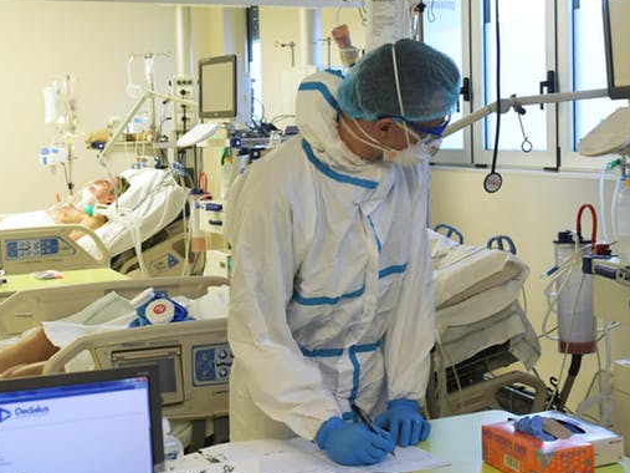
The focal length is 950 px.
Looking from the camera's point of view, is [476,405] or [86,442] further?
[476,405]

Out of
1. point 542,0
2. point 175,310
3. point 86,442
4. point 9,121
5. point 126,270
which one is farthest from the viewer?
point 9,121

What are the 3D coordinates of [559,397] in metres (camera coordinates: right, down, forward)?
(0.73, 0.48, 2.83)

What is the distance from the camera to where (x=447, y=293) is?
2776mm

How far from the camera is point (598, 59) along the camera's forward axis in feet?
13.1

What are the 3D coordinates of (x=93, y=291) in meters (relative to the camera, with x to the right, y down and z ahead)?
(-0.78, 0.19, 3.32)

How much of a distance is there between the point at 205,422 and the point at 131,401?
149 centimetres

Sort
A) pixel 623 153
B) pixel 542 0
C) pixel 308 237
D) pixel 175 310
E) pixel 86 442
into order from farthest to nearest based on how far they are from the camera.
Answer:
pixel 542 0
pixel 175 310
pixel 623 153
pixel 308 237
pixel 86 442

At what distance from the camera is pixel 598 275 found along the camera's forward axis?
7.40 ft

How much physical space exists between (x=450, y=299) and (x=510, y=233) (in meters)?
1.60

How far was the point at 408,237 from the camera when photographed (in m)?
2.03

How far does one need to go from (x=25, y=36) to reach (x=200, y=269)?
322 centimetres

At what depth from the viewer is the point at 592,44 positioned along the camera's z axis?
4.01 meters

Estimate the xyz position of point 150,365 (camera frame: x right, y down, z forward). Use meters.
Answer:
(-0.20, 0.15, 1.14)

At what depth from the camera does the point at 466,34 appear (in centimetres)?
475

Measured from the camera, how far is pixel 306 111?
76.3 inches

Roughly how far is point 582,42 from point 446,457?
2747 mm

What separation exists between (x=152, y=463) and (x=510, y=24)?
3.79m

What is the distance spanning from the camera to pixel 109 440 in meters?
1.10

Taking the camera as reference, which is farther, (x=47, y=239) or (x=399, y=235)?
(x=47, y=239)

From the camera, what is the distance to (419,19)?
301 centimetres

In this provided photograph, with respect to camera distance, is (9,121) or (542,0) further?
(9,121)

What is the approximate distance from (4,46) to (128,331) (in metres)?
5.86
